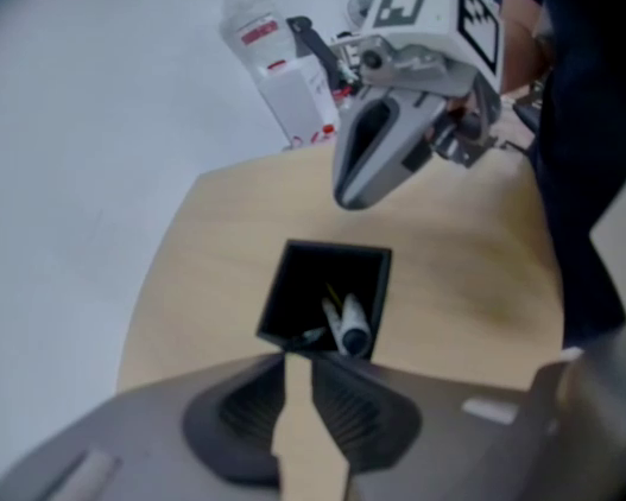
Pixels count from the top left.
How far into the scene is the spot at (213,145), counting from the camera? 67.1 cm
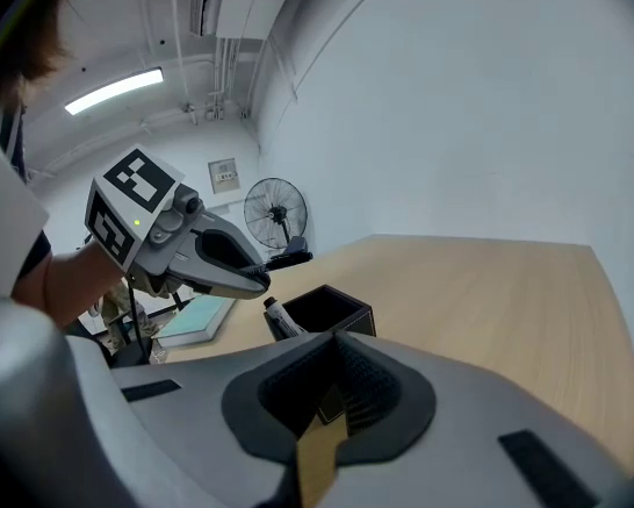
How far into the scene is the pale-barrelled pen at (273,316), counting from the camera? 17.8 cm
